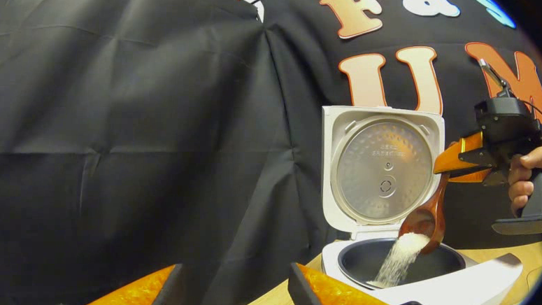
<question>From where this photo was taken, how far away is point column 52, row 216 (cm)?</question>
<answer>31 cm</answer>
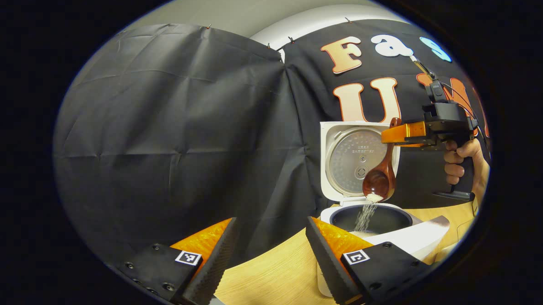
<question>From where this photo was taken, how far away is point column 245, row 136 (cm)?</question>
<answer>67 cm</answer>
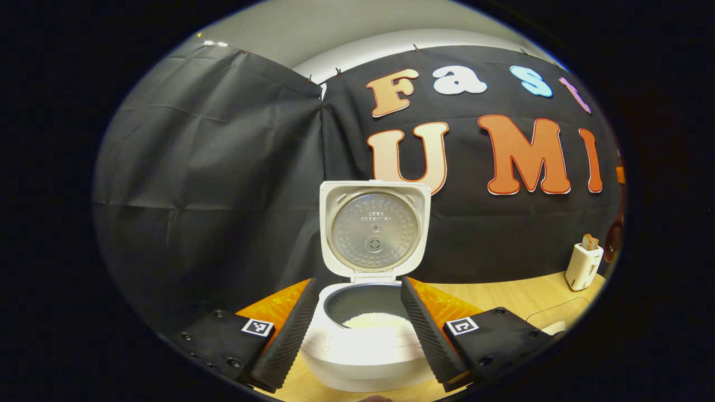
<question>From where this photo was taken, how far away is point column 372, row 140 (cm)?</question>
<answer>74 cm</answer>
